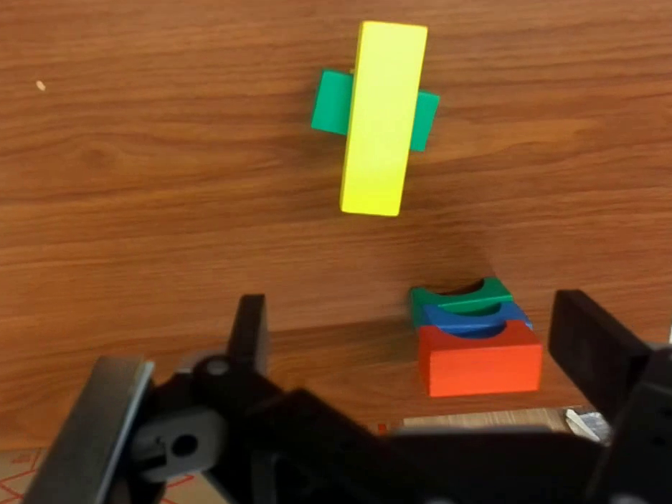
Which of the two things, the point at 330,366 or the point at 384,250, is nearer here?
the point at 384,250

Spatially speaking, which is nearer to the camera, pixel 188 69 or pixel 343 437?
pixel 343 437

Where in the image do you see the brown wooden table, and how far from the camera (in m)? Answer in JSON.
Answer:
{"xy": [114, 210], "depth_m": 0.345}

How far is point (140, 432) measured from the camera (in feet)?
0.30

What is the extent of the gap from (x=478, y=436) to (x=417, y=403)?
33.1 centimetres

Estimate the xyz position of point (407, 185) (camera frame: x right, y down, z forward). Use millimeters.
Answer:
(47, -44, 347)

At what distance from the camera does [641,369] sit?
0.12 metres

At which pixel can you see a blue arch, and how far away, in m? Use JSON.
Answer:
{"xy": [447, 317], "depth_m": 0.327}

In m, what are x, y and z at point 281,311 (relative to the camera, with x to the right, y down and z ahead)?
(-0.039, 0.043, 0.378)

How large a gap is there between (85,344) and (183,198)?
13.8 centimetres

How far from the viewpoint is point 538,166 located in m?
0.35

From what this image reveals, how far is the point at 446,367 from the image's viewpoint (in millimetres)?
292

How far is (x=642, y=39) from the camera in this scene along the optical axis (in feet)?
1.06

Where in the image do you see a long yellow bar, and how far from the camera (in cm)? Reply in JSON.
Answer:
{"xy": [384, 120], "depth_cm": 25.8}

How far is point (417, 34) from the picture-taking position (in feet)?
0.80

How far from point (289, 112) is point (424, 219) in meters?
0.11

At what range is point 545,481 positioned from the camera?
0.09 m

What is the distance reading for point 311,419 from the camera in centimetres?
9.1

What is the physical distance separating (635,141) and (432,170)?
0.431 ft
